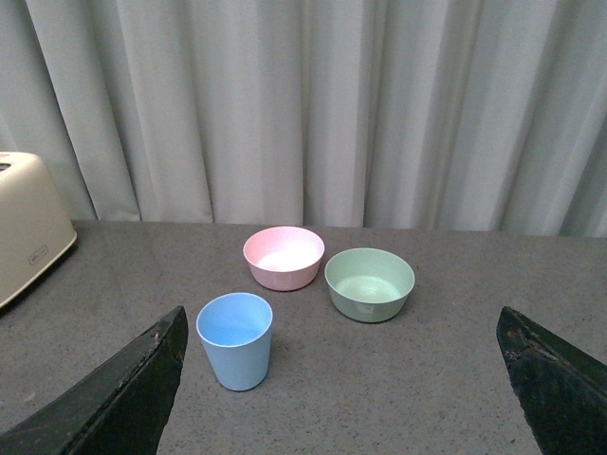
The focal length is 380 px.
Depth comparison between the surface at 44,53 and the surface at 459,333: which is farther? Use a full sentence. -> From the camera's viewpoint, the farther of the surface at 44,53 and the surface at 459,333 is the surface at 44,53.
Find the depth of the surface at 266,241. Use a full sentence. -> The range from the camera to the surface at 266,241 is 61.5 cm.
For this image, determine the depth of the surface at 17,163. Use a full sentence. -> The surface at 17,163 has a depth from the camera of 54.4 cm.
